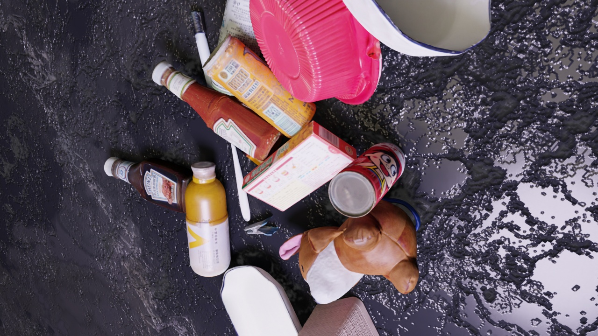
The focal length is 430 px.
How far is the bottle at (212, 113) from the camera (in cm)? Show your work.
Edge pixels: (154, 68), (272, 148)
True size across the line of sight ≈ 20.3 cm
Size in the image = √((272 − 154)² + (148 − 68)²) = 143 px
Distance = focal length × true size ÷ size in the image = 430 × 20.3 ÷ 143 = 61.0 cm
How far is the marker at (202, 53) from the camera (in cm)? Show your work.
Edge pixels: (195, 10), (211, 87)
True size across the line of sight ≈ 11.6 cm
Size in the image = √((211 − 195)² + (87 − 10)²) = 79 px
Distance = focal length × true size ÷ size in the image = 430 × 11.6 ÷ 79 = 63.1 cm
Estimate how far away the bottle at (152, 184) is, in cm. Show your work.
Edge pixels: (104, 164), (185, 191)
True size across the line of sight ≈ 15.0 cm
Size in the image = √((185 − 104)² + (191 − 164)²) = 85 px
Distance = focal length × true size ÷ size in the image = 430 × 15.0 ÷ 85 = 75.9 cm
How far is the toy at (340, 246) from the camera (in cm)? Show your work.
Edge pixels: (301, 275), (415, 228)
True size across the line of sight ≈ 16.2 cm
Size in the image = √((415 − 301)² + (275 − 228)²) = 123 px
Distance = focal length × true size ÷ size in the image = 430 × 16.2 ÷ 123 = 56.6 cm
